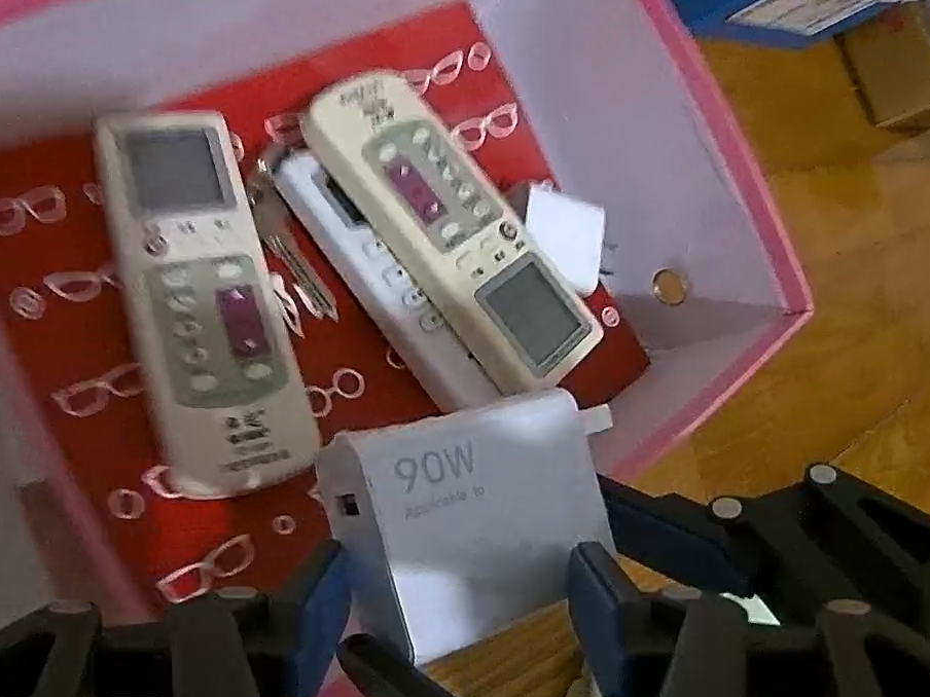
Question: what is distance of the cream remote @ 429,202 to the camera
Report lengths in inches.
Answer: 11 in

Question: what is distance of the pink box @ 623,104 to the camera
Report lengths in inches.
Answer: 13 in

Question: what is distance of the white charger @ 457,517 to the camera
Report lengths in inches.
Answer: 6 in

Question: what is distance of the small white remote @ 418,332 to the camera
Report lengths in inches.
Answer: 11 in

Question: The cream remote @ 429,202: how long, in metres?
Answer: 0.14 m

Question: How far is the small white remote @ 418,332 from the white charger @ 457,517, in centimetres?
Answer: 14 cm

